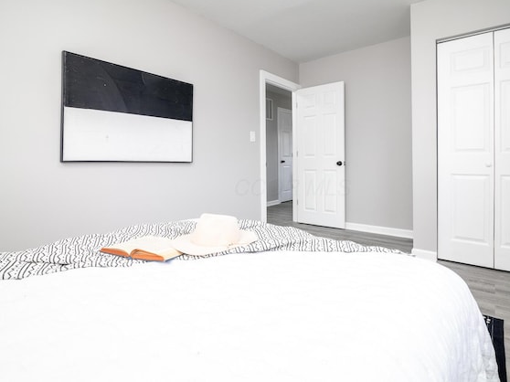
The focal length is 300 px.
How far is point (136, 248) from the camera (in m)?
1.043
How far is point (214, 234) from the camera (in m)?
1.178
